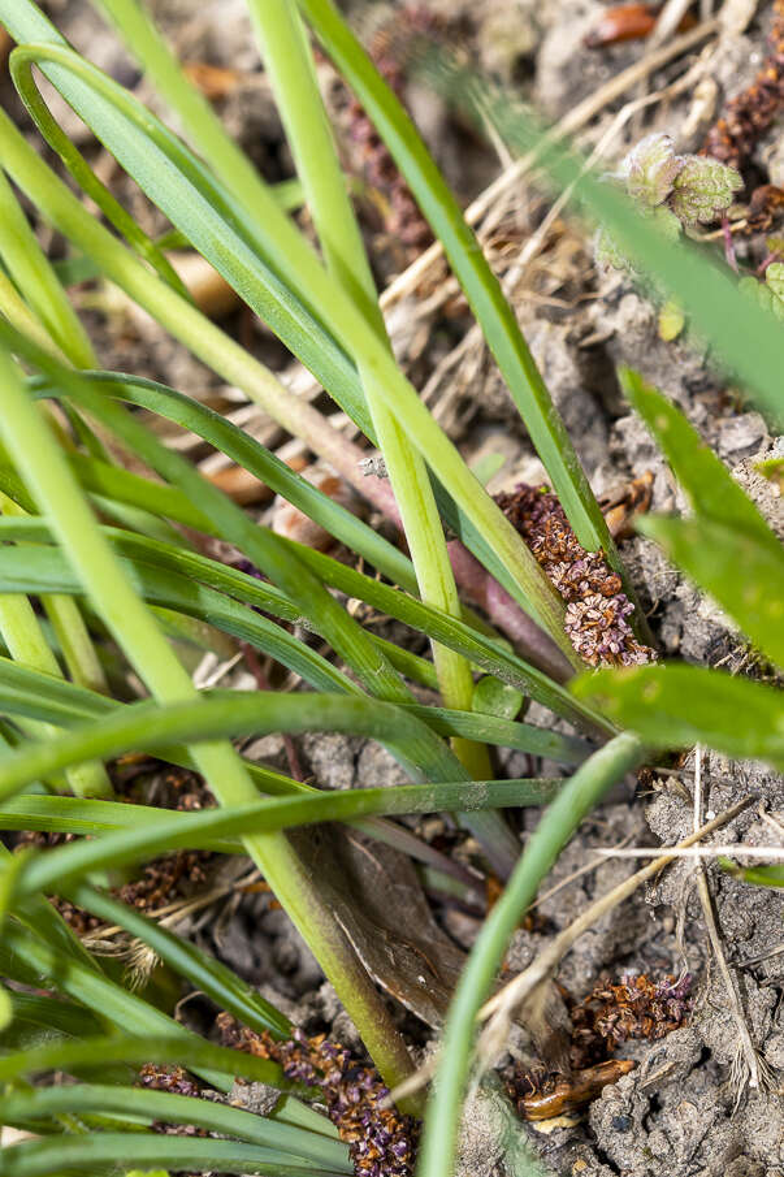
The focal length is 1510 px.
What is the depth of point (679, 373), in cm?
33.3
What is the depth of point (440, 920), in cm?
31.7
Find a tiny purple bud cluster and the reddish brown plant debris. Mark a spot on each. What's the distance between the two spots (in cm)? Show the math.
Tiny purple bud cluster: at (342, 1097), depth: about 27.1 cm
Reddish brown plant debris: at (576, 580), depth: about 27.7 cm
Difference in the image plane: about 10.2 cm
Depth difference = 27.7 - 27.1 = 0.6 cm
Total distance = sqrt(difference in the image plane^2 + depth difference^2) = sqrt(10.2^2 + 0.6^2) = 10.2 cm
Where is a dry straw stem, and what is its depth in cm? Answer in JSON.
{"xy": [550, 960], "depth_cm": 21.9}
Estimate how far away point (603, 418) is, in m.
0.348
